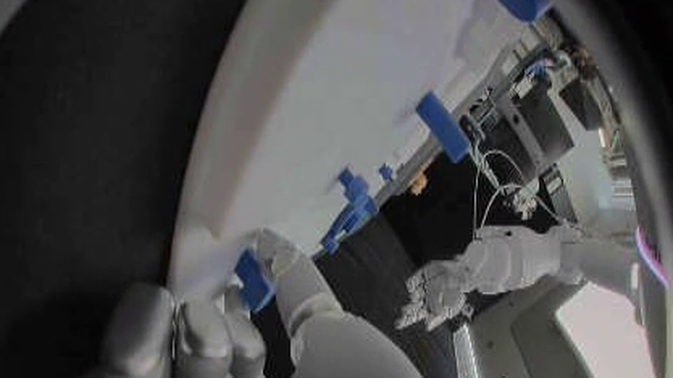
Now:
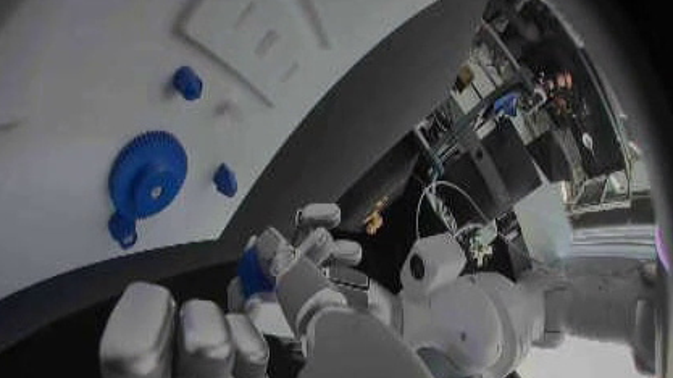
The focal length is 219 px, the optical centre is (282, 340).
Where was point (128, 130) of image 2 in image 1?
[342, 206]
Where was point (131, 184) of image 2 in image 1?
[338, 233]
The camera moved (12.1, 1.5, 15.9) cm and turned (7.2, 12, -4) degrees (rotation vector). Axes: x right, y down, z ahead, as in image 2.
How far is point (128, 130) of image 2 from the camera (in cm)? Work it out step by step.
In image 1: (342, 206)
Lens distortion: too large to triangulate
Estimated depth ≈ 9.0 cm
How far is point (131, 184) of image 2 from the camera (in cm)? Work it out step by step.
In image 1: (338, 233)
Lens distortion: too large to triangulate
Estimated depth ≈ 11.3 cm
